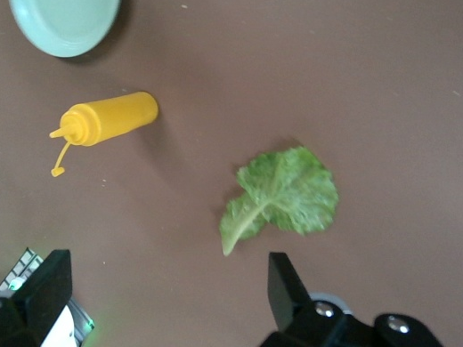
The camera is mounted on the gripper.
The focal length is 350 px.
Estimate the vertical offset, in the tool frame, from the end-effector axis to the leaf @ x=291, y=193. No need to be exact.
Move the gripper 4 cm down.
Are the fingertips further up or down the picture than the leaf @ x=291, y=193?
In the picture, the fingertips appear further down.
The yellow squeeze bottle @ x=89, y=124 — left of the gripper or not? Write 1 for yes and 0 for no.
1
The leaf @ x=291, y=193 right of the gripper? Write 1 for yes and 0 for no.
1
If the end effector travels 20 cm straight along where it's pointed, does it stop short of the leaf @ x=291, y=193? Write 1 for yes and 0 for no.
1
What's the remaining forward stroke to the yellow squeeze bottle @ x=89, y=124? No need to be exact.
I'd say 20 cm.
